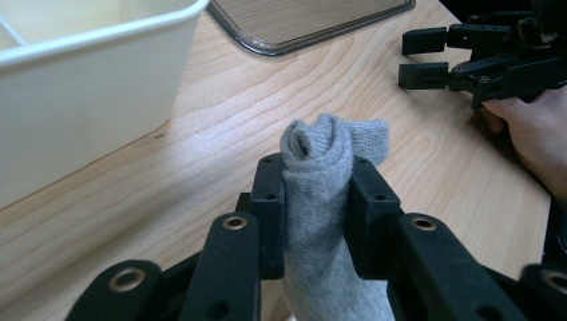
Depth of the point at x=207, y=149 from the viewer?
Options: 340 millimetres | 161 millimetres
161 millimetres
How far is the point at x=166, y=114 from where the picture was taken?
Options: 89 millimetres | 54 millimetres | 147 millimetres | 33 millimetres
147 millimetres
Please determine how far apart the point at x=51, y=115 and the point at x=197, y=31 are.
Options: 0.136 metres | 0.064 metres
0.136 metres
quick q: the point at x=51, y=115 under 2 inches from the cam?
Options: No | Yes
No
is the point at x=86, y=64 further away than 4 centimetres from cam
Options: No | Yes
Yes
